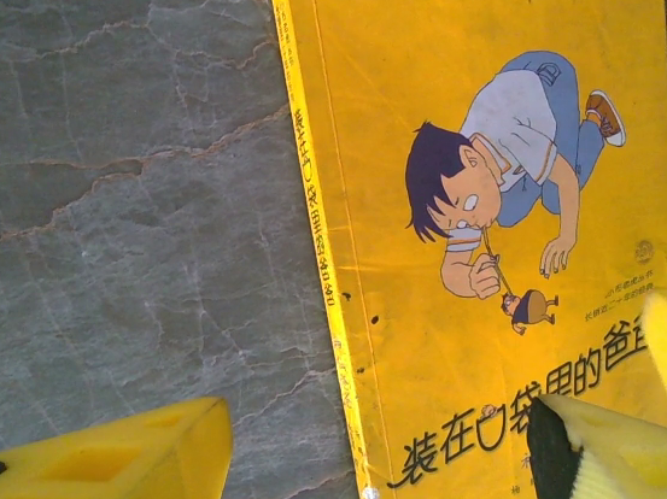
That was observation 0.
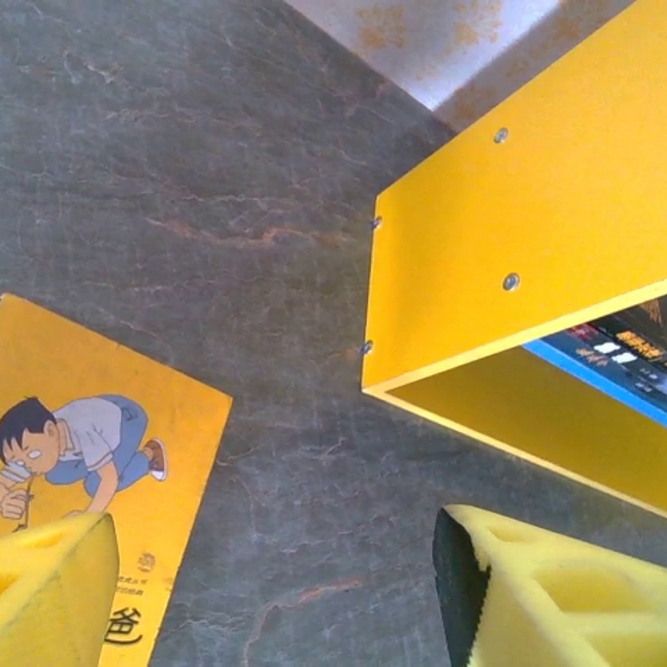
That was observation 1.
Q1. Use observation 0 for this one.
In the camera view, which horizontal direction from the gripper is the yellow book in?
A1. right

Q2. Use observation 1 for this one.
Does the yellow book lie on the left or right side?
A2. left

